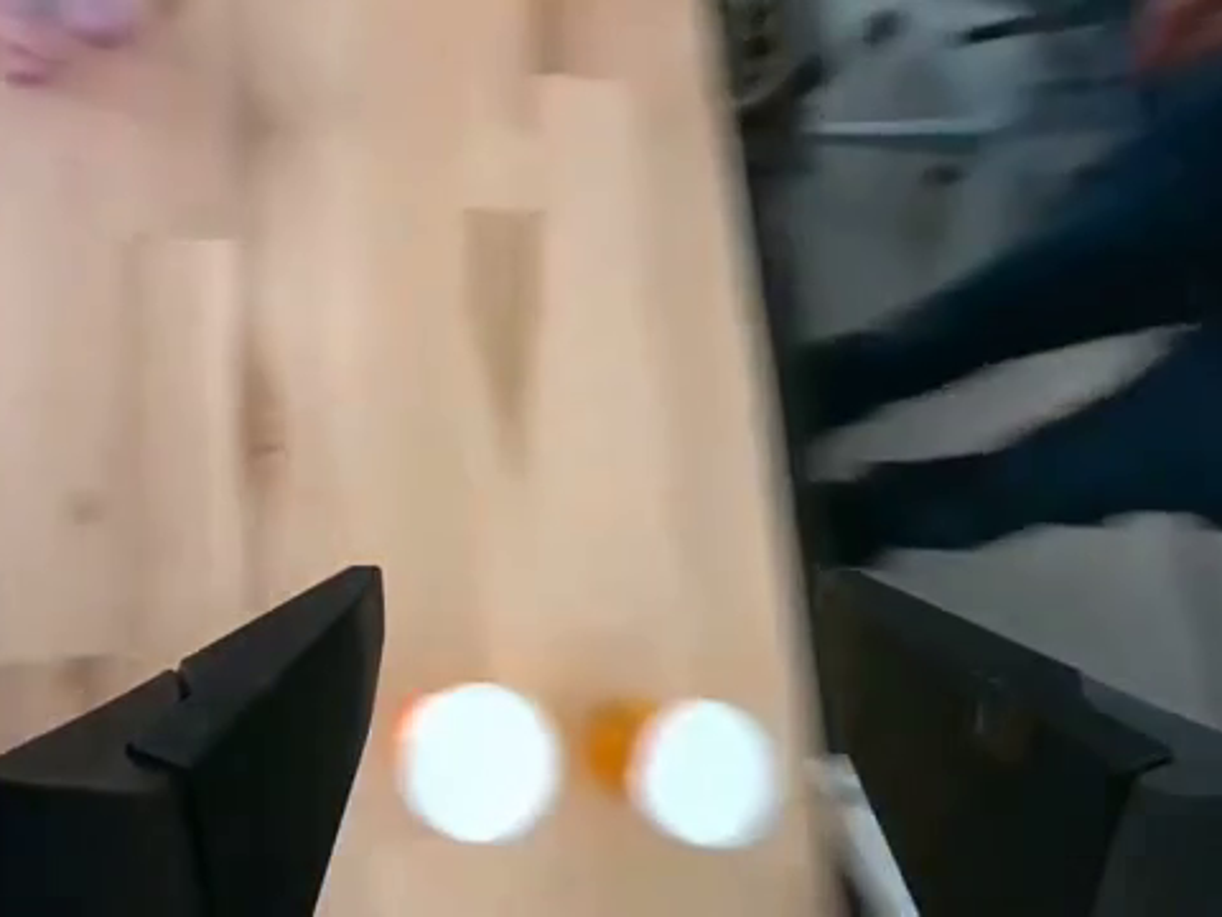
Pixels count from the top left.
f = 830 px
The estimated width of the white cap near column 479, row 755 is 5.1cm.
